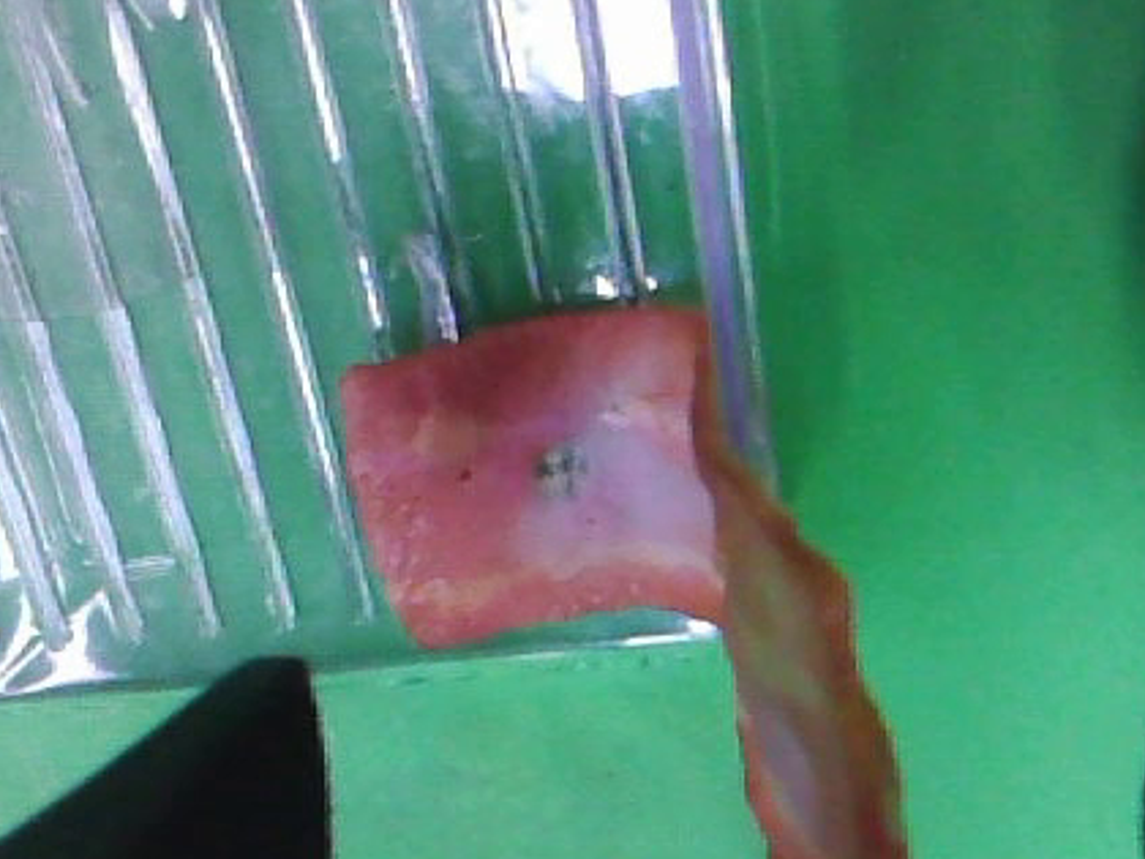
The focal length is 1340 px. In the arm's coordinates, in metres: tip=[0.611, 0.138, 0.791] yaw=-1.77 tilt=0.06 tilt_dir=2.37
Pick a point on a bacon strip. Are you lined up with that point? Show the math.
Bacon strip: at (552, 484)
Where the gripper would land: (742, 454)
Error right in the picture ≈ -0.025 m
Error up in the picture ≈ -0.004 m
Picture right, in the arm's axes = (cos(yaw), sin(yaw)) = (cos(-1.77), sin(-1.77)) = (-0.198, -0.980)
Picture up, in the arm's axes = (-sin(yaw), cos(yaw)) = (0.980, -0.198)
Move = error right * picture right + error up * picture up = -0.025 * (-0.198, -0.980) + (-0.004) * (0.980, -0.198) = (0.001, 0.025) m
New position = tip + move = (0.611, 0.138) + (0.001, 0.025) = (0.612, 0.163) m
Length of the move = sqrt(0.001^2 + 0.025^2) = 0.025 m
Lined up (within 0.02 m)? 0.025 >= 0.02, so no
